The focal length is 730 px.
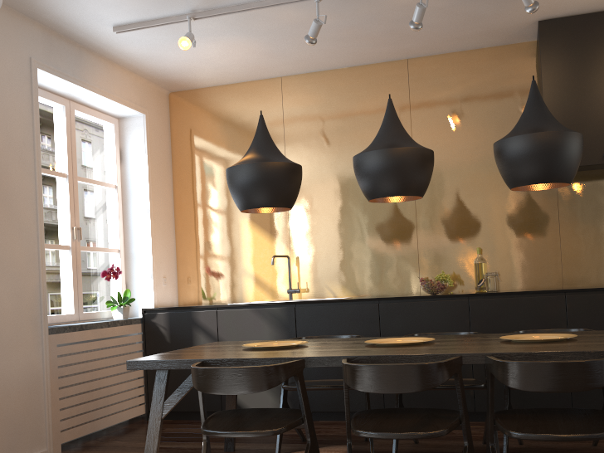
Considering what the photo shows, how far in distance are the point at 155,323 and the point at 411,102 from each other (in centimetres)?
270

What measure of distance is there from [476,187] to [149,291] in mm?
2765

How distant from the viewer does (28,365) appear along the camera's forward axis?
4430 millimetres

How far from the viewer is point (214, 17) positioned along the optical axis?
480 cm

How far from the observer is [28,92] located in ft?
15.4

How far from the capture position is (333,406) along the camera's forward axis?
17.3 ft

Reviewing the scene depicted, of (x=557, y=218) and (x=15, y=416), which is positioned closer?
(x=15, y=416)

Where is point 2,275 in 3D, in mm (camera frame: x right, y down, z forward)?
(-1762, 291, 4284)

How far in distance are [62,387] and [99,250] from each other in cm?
130

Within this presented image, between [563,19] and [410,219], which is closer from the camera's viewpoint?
[563,19]

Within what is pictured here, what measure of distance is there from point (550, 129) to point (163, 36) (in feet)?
9.51

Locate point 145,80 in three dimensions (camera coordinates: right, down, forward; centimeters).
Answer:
(-131, -122, 619)

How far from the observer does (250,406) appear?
547 centimetres

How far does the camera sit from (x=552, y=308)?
4.91 meters

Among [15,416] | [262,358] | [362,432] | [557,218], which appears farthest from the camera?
[557,218]

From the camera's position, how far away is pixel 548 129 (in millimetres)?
3411

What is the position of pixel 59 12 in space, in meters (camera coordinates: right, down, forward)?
(-1.53, -1.34, 4.67)

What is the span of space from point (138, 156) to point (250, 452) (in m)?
2.82

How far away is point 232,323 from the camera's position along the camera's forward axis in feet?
18.2

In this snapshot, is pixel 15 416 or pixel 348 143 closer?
pixel 15 416

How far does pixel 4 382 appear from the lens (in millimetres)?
4210

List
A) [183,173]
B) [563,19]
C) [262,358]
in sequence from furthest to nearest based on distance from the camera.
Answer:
1. [183,173]
2. [563,19]
3. [262,358]

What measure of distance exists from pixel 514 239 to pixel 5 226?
3660 millimetres
